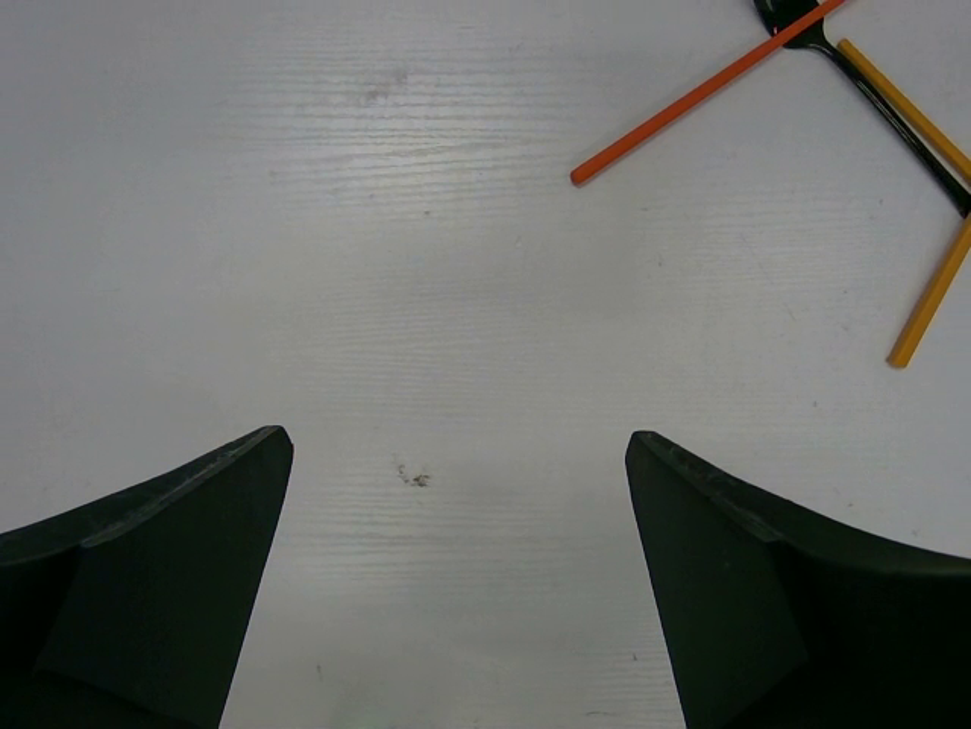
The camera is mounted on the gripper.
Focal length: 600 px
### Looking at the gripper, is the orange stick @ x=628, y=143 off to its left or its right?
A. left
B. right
B. right

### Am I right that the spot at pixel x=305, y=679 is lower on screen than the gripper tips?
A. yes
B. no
A. yes

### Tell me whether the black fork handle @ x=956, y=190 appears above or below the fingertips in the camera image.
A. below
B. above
B. above

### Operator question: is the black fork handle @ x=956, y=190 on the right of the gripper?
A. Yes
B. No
A. Yes

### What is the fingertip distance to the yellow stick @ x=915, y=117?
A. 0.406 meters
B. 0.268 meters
B. 0.268 meters

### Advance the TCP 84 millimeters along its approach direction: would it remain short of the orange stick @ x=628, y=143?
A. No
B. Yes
B. Yes

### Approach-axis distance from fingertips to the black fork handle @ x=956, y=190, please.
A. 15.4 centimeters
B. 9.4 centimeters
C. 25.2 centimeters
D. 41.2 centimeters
A. 15.4 centimeters

